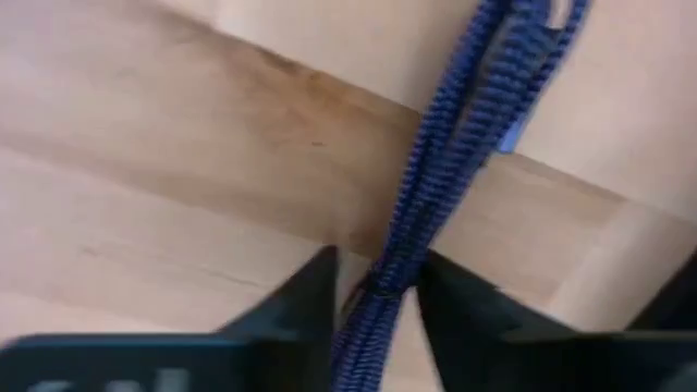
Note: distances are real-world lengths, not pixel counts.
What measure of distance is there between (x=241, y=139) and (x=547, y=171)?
72 millimetres

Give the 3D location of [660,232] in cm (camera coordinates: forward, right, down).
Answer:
(10.1, 9.0, 1.0)

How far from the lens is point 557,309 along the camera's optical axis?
0.109m

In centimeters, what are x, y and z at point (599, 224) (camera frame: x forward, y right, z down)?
(9.7, 7.0, 0.7)

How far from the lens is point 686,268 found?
0.350ft

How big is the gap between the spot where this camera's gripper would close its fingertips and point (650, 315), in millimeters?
88

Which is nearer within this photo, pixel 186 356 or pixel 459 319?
pixel 186 356

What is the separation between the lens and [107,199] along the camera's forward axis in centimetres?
7.9

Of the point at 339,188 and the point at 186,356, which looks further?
the point at 339,188

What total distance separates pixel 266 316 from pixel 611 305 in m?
0.110

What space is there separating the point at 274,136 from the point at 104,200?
42 mm

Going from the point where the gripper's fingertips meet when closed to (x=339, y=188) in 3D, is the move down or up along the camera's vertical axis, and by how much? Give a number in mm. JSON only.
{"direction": "up", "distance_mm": 21}

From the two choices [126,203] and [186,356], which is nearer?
[186,356]

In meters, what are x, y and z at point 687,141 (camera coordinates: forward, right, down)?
(0.088, 0.086, -0.015)

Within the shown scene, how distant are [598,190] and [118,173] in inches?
4.57

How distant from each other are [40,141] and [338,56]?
0.210 ft

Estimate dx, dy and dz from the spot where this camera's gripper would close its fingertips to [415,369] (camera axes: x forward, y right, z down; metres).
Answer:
(0.003, 0.012, 0.036)

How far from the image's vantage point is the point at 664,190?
0.309 feet

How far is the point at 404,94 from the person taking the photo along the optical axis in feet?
0.243

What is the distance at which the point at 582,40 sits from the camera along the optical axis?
0.073m

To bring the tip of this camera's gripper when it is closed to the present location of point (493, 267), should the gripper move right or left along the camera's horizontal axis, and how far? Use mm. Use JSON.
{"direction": "right", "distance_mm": 30}

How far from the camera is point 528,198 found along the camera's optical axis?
89 mm

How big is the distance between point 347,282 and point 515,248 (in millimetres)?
46

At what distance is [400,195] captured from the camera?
8.0 cm

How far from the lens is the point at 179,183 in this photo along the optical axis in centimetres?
7.9
